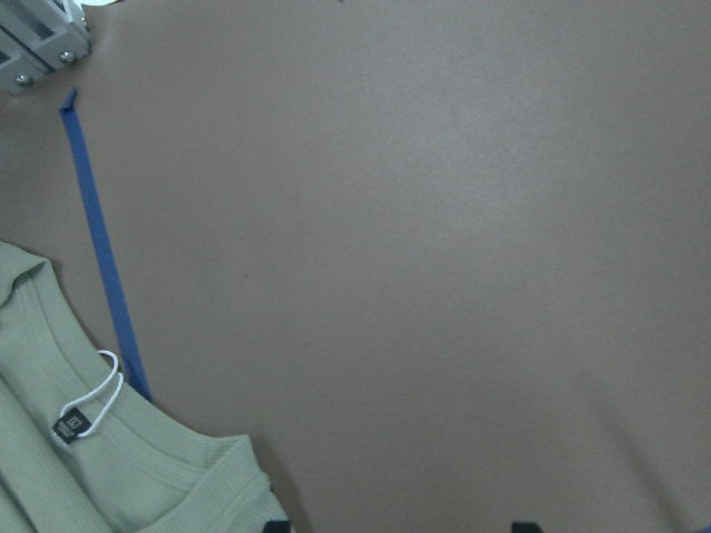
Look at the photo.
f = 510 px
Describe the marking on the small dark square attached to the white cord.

It has a pale, square-shaped logo on it.

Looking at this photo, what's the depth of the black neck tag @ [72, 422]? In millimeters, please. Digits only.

266

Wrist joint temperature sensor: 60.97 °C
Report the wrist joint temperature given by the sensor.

The wrist joint temperature is 60.97 °C.

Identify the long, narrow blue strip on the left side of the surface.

A strip of blue tape

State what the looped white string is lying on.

The pale green garment

